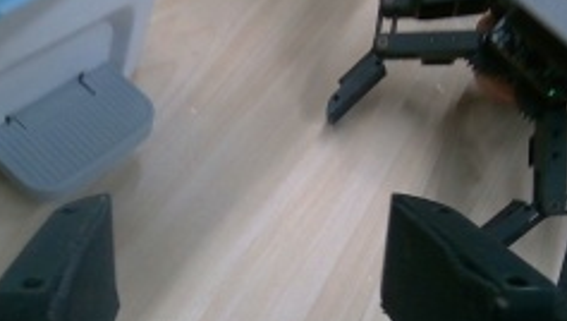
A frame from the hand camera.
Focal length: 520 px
<question>Could you estimate how far the grey foot pedal at (68, 128) is from the camera? Tell me briefly.</question>
<answer>20.6 cm.</answer>
<question>Could you estimate how far the spot at pixel (314, 250) is from the camera? Tell me briefly.</question>
<answer>25.7 cm.</answer>
<question>Could you estimate how far the spot at pixel (276, 214) is from the camera? Tell me briefly.</question>
<answer>25.9 cm.</answer>
<question>Could you estimate how far the spot at pixel (192, 269) is from the camera? Tell me briefly.</question>
<answer>22.7 cm.</answer>
<question>Could you estimate how far the spot at pixel (161, 27) is from the camera? Tell me briefly.</question>
<answer>29.6 cm.</answer>
<question>Could you estimate how far the spot at pixel (104, 8) is from the camera? Tell me briefly.</question>
<answer>19.0 cm.</answer>
